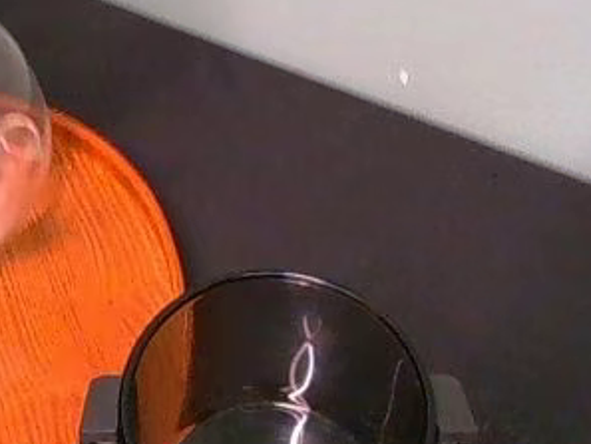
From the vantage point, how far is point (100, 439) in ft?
0.535

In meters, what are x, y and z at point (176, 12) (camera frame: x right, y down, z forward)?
(-0.073, -0.127, 0.467)

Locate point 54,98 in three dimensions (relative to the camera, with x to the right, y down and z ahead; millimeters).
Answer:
(-131, -67, 415)

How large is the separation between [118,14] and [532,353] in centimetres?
32.4

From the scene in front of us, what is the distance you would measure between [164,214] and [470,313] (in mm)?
138

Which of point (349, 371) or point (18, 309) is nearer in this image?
point (349, 371)

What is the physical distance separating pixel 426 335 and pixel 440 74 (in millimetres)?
138

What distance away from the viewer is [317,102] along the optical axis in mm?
408

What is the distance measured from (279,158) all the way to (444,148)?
0.080 meters

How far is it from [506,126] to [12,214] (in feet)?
0.741

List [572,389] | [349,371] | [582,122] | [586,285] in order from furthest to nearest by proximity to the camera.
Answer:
1. [582,122]
2. [586,285]
3. [572,389]
4. [349,371]

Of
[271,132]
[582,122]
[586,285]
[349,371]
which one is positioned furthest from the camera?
[271,132]

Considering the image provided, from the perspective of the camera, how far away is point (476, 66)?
1.193 feet

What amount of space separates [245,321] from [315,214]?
15.9 cm

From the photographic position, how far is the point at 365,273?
12.75 inches

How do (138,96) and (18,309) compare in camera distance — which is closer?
(18,309)

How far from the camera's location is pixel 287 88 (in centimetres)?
41.8

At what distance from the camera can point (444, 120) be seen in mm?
393

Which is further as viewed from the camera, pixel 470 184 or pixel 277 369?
pixel 470 184

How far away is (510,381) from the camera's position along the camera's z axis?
28.7cm

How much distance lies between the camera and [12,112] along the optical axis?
0.966 ft

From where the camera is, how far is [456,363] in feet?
0.960

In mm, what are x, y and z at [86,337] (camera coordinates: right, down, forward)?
(-79, 44, 296)
